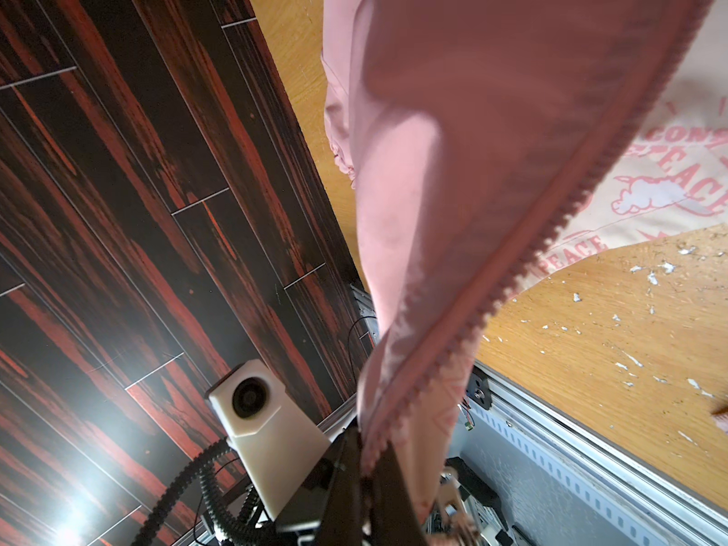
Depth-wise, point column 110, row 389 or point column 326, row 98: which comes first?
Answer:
point column 326, row 98
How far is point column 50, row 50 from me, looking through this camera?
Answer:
17.2 inches
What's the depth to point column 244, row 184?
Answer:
23.7 inches
